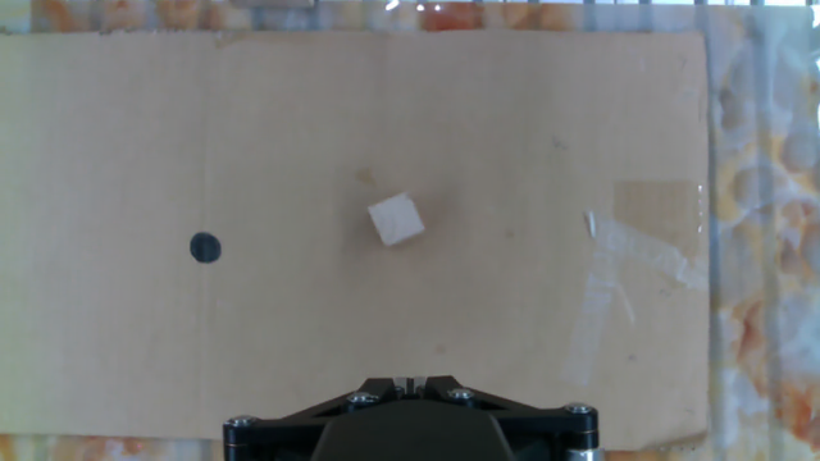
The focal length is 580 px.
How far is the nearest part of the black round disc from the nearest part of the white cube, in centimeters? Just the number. 11.2
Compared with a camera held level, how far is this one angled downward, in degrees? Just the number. 87
